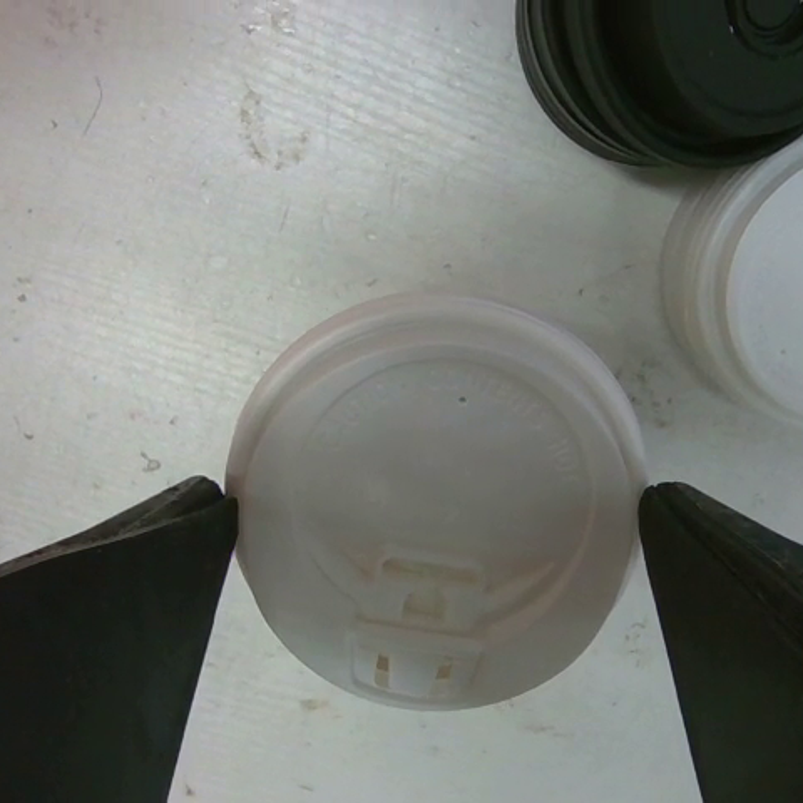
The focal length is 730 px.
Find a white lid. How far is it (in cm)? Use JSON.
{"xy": [435, 464], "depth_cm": 14.1}
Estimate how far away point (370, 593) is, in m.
0.15
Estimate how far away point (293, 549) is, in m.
0.15
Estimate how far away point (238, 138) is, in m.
0.23
